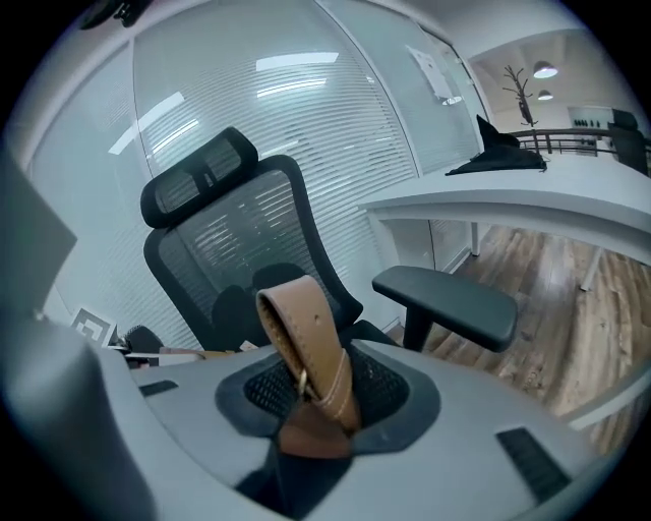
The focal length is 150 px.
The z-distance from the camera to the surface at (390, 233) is 60 cm.
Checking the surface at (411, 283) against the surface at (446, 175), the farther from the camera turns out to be the surface at (446, 175).
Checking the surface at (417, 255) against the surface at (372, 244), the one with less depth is the surface at (372, 244).
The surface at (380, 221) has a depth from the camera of 57 cm.
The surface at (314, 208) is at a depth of 56 cm.
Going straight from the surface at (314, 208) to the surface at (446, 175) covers 51 cm.
